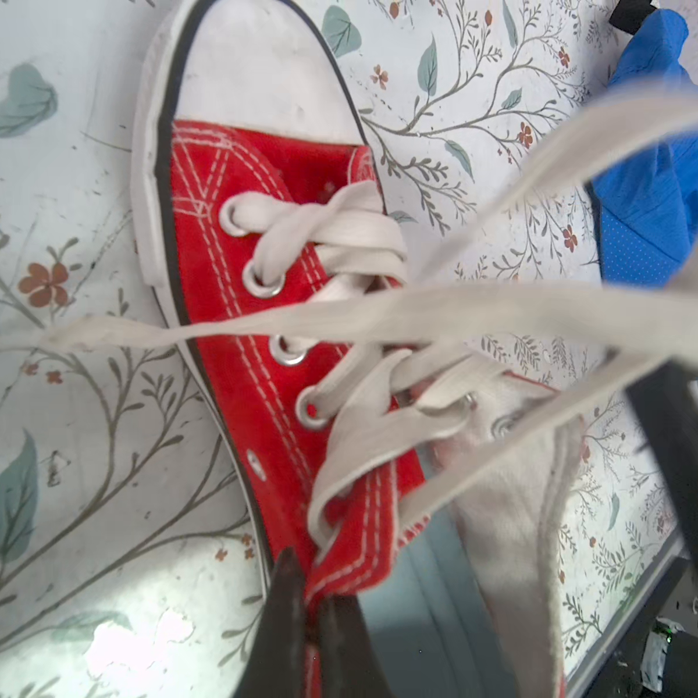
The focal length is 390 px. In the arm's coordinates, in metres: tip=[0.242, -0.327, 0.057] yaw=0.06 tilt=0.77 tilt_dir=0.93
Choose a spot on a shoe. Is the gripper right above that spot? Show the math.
Shoe: pixel (282, 224)
Where the gripper would land: (251, 514)
Gap right in the picture ≈ -0.010 m (as if seen from straight overhead; perspective puts the point's pixel right of the landing spot)
Gap up in the picture ≈ 0.079 m
Picture right, in the arm's axes = (cos(yaw), sin(yaw)) = (cos(0.06), sin(0.06)) = (0.998, 0.060)
Picture up, in the arm's axes = (-sin(yaw), cos(yaw)) = (-0.060, 0.998)
Move = gap right × picture right + gap up × picture up = -0.010 × (0.998, 0.060) + 0.079 × (-0.060, 0.998) = (-0.015, 0.078) m
Target = tip + move = (0.242, -0.327) + (-0.015, 0.078) = (0.227, -0.249) m
Distance to move = √((-0.015)² + 0.078²) = 0.079 m
Lined up (within 0.02 m)? 0.079 ≥ 0.02, so no
